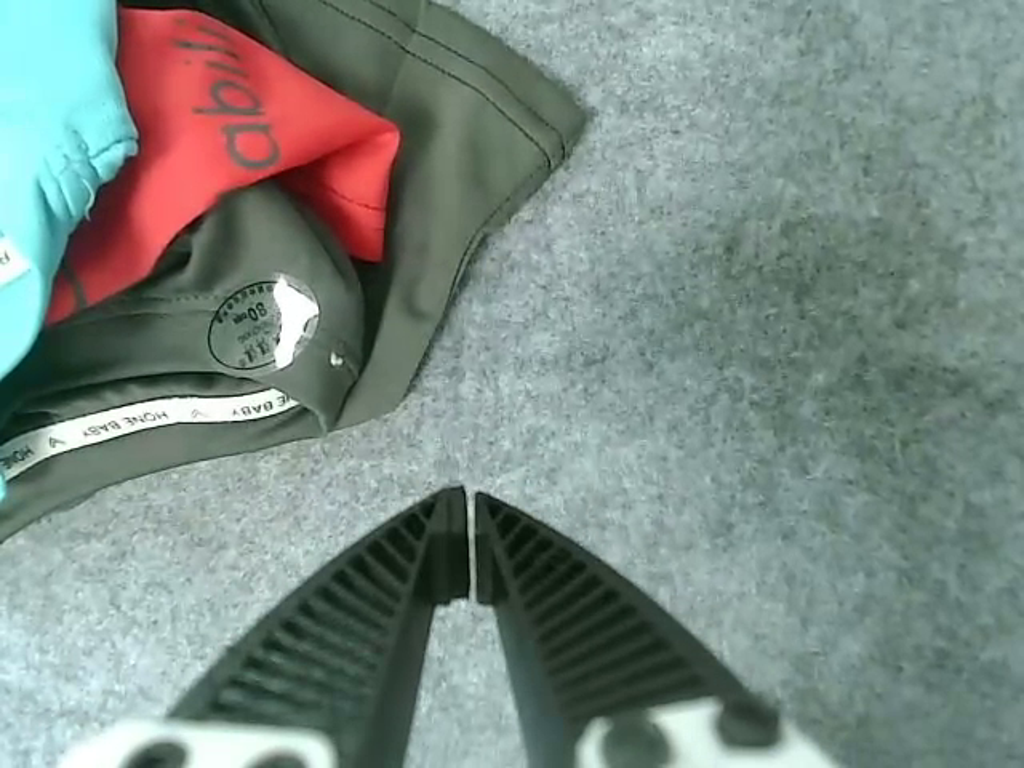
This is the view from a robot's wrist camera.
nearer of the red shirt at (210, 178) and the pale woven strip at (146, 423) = red shirt
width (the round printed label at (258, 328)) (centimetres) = 2.3
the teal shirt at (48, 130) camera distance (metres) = 0.155
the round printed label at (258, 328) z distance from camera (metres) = 0.198
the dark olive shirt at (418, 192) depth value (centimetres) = 22.0
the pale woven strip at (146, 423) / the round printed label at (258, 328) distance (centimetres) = 4.4
